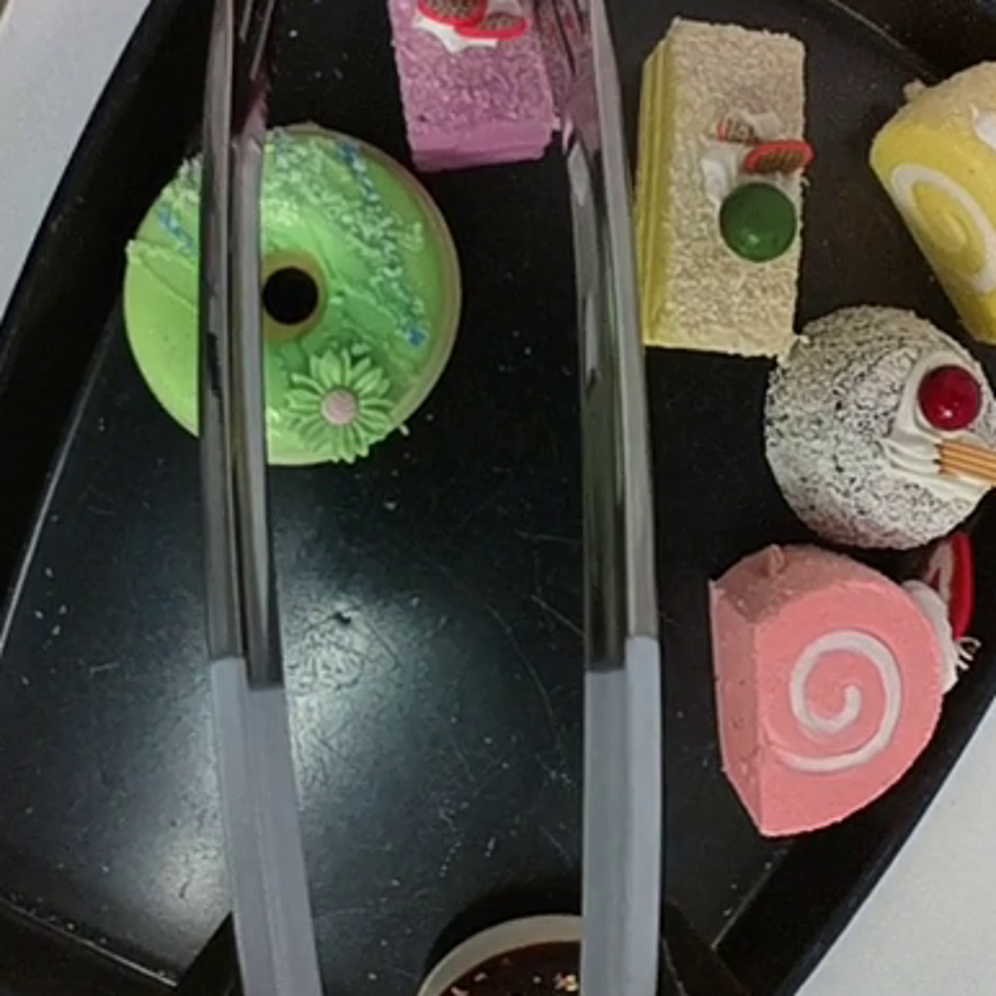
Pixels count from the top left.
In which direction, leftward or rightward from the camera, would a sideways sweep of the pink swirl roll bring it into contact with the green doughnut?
leftward
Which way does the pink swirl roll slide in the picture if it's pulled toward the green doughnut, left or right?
left
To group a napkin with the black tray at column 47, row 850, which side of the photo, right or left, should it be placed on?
left
